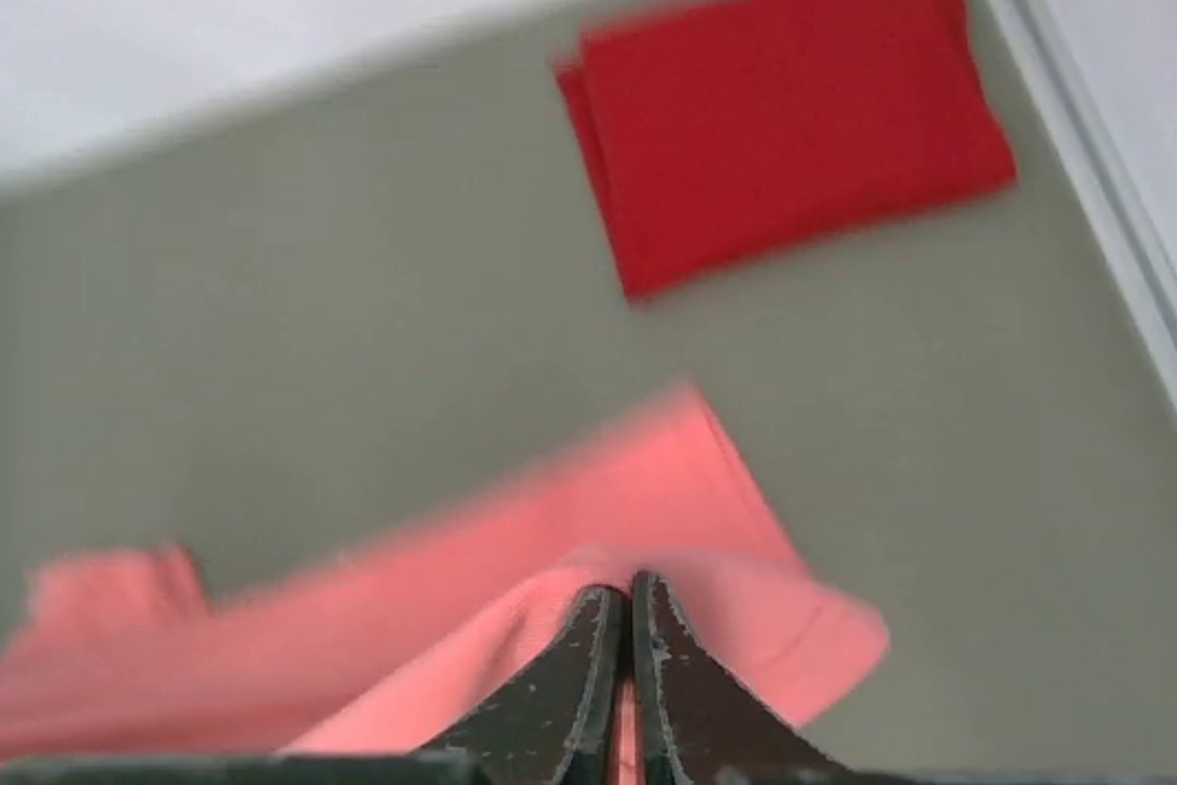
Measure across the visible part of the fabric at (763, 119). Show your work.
Real span: about 26.6 cm
Endpoints: (589, 173), (968, 57)
Span in pixels = sqrt((968 - 589)^2 + (173 - 57)^2) = 396 px
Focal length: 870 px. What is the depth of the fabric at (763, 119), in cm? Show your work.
Depth = focal length * real span / span in pixels = 870 * 26.6 / 396 = 58.4 cm
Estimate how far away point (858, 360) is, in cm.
54.5
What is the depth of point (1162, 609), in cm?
47.3
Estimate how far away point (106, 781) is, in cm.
3.2
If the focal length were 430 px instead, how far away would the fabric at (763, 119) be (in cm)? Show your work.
Depth = focal length * real span / span in pixels = 430 * 26.6 / 396 = 28.9 cm
